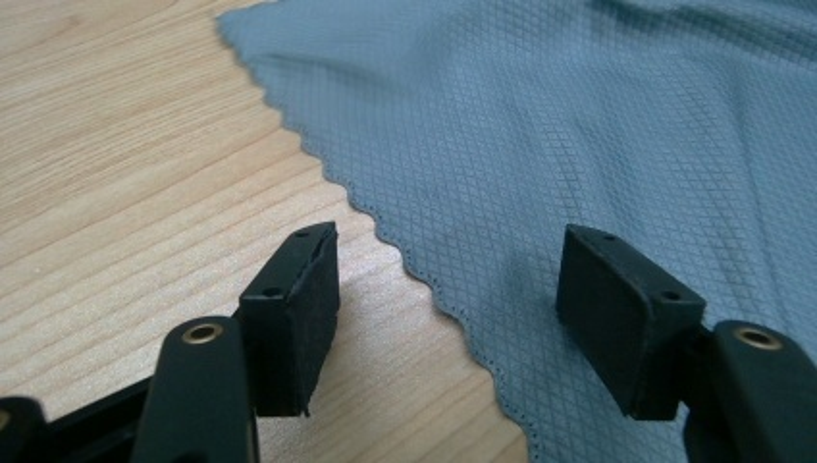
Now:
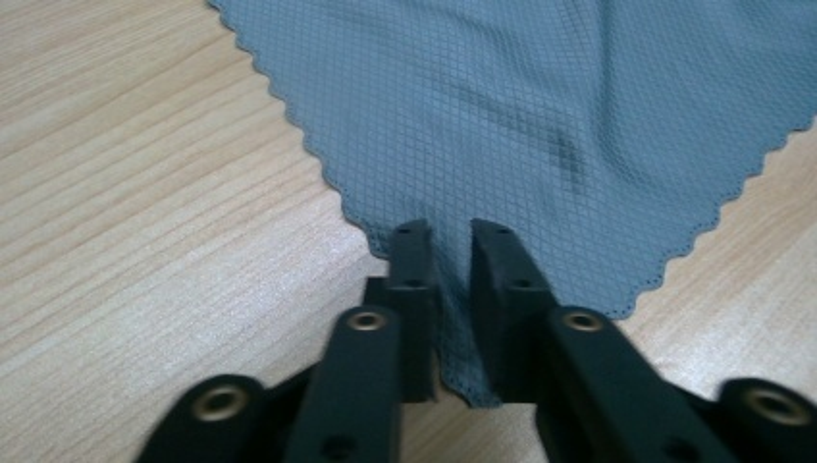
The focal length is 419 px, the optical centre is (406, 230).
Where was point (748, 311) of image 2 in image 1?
out of view
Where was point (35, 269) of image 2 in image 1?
[95, 369]
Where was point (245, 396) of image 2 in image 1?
on the gripper
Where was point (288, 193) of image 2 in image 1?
[382, 301]
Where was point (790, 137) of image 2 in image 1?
out of view
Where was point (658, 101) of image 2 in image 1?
[814, 220]
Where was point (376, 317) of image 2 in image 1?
on the gripper
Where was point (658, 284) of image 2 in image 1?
out of view
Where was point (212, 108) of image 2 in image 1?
[301, 191]
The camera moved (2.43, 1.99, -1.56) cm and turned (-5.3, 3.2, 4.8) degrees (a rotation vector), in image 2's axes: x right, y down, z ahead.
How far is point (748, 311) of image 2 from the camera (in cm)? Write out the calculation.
Same point in image 1: out of view, so can't triangulate
Estimated depth ~ 10.9 cm
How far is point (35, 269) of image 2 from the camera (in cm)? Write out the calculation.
Same point in image 1: (95, 369)
Lens distortion: small
Corrected for the turn = (95, 369) rotated by (5.3, -3.2, -4.8) degrees = (79, 359)
Disparity in y = 359 - 269 = 90 px
Pixels from centre = 359 - 230 = 129 px
Depth = (focal length * move down - pixels from centre * move ahead) / disparity = (419 * 1.99 - 129 * (-1.56)) / 90 = (833.81 - (-201.24)) / 90 = 1035.05 / 90 = 11.5 cm
